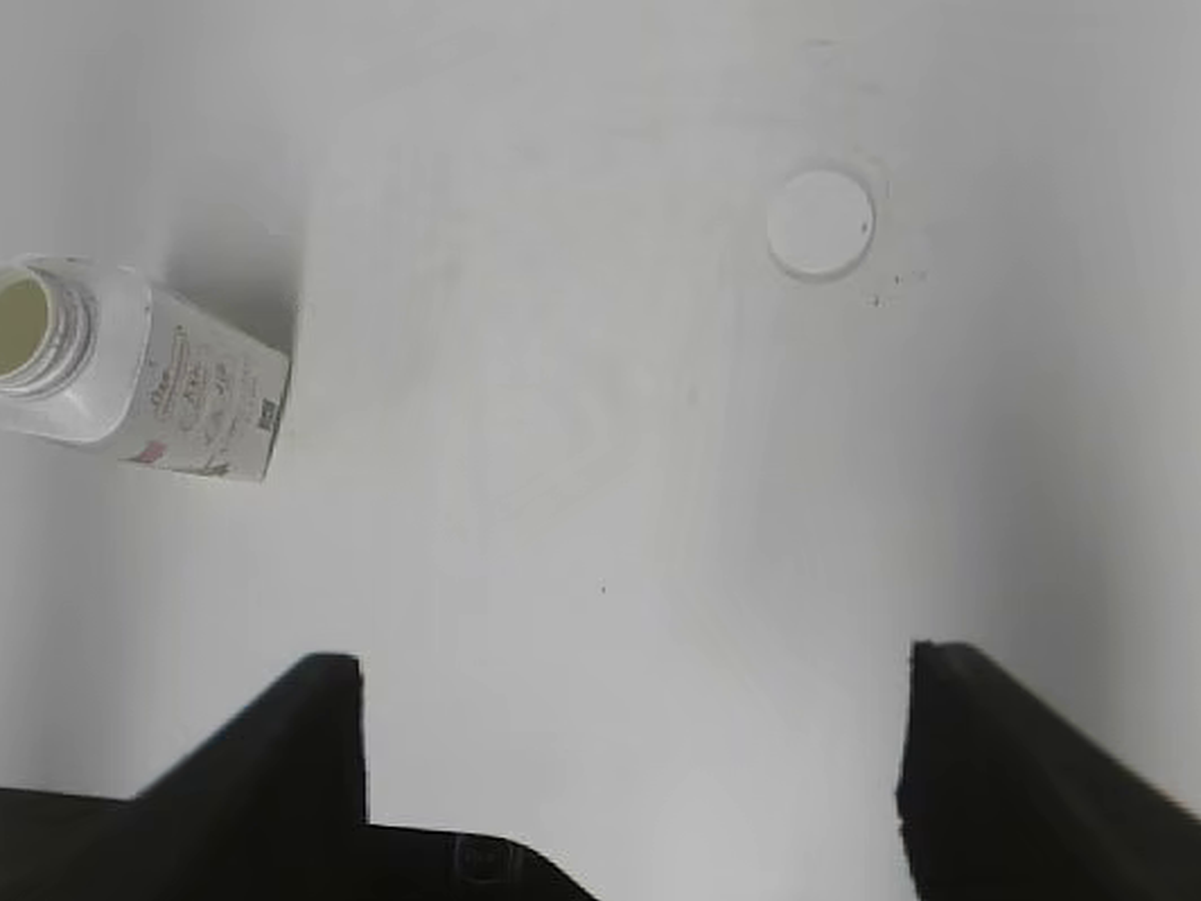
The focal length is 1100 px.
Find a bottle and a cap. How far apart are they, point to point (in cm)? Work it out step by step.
Bottle: pixel (120, 373), depth ≈ 34.4 cm
Cap: pixel (822, 220), depth ≈ 40.9 cm
Offset across the image ≈ 23.6 cm
Depth offset = 40.9 − 34.4 = 6.5 cm
Total distance = √(offset across the image² + depth offset²) = √(23.6² + 6.5²) = 24.5 cm
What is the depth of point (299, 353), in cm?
44.1
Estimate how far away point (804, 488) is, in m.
0.404
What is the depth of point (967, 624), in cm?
39.0
